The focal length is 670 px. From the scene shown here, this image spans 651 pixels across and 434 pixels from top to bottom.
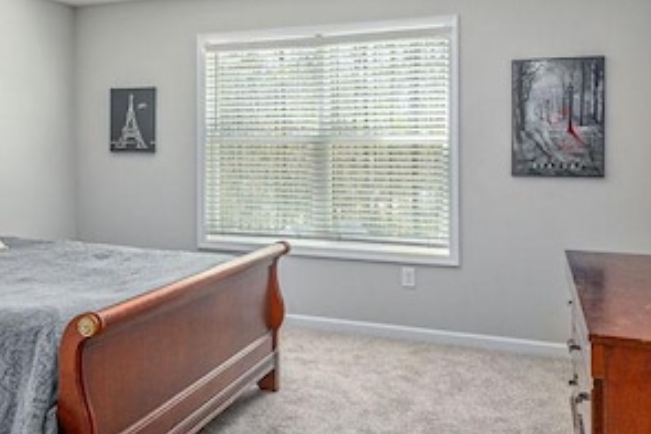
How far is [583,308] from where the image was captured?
202 cm

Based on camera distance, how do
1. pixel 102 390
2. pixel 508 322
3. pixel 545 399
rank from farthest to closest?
pixel 508 322 > pixel 545 399 > pixel 102 390

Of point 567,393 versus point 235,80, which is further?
point 235,80

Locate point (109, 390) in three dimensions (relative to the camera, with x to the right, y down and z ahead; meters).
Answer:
(-0.75, 0.59, 2.31)

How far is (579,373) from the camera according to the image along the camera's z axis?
8.06ft

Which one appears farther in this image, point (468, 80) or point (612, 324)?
point (468, 80)

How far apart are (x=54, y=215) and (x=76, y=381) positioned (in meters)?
3.33

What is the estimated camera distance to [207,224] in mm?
4966

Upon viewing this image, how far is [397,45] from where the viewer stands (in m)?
4.40

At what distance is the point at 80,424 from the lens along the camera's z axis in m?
2.10

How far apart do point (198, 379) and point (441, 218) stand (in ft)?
6.90

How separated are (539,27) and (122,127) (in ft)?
10.2

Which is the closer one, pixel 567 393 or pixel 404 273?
pixel 567 393

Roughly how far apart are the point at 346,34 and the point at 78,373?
10.2ft

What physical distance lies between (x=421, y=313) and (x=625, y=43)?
205 cm

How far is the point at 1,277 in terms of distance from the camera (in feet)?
9.98

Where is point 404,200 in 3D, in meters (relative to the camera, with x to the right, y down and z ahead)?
(0.51, -0.13, 4.51)

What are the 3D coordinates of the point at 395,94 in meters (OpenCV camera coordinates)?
(0.45, -0.84, 4.45)

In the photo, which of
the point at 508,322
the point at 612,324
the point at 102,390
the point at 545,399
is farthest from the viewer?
the point at 508,322

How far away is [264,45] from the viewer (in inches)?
186

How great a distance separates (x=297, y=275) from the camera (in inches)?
187

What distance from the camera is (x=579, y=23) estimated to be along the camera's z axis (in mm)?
3966

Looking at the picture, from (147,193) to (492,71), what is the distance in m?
2.69
